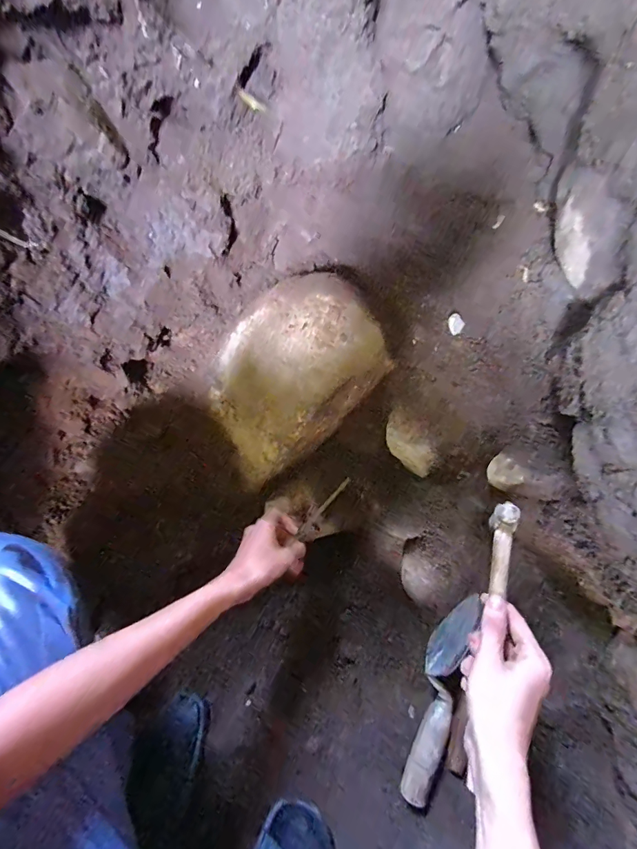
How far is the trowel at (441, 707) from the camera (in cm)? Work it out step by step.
Edge pixels: (468, 595), (413, 808)
True size ≈ 29.3 cm
Apparent size = √((468 - 413)² + (808 - 595)²) = 220 px
Focal length ≈ 390 px
Distance = focal length · true size / apparent size = 390 · 29.3 / 220 = 51.9 cm
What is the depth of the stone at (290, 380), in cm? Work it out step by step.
Edge pixels: (217, 423), (369, 310)
True size ≈ 30.4 cm
Apparent size = √((369 - 217)² + (423 - 310)²) = 189 px
Distance = focal length · true size / apparent size = 390 · 30.4 / 189 = 62.7 cm
